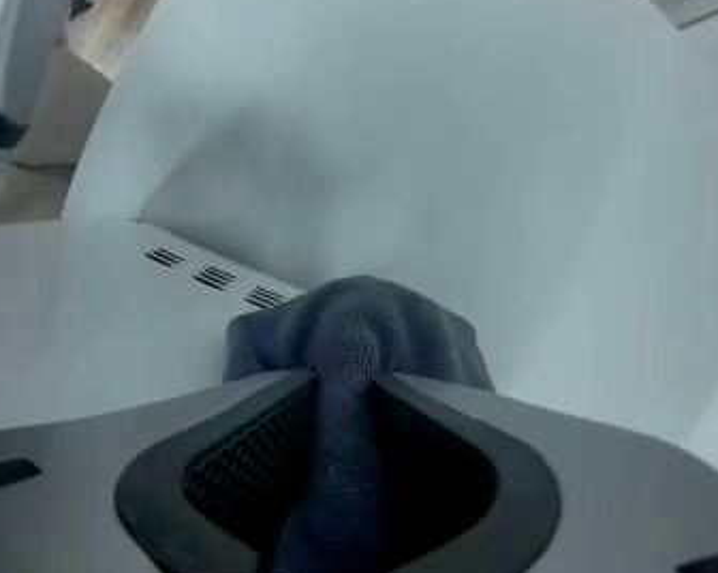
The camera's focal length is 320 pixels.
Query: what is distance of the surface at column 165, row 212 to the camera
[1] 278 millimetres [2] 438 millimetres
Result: 1
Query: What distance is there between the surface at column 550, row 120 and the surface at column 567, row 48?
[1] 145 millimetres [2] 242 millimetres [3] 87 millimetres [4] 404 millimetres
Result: 3
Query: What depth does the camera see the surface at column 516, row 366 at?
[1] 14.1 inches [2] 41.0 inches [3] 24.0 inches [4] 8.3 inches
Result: 1
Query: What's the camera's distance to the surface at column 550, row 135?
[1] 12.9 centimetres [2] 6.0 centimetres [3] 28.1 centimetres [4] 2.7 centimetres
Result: 3
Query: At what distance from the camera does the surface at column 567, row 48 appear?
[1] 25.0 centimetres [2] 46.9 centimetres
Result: 1
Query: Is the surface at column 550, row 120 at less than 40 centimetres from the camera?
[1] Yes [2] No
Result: 1
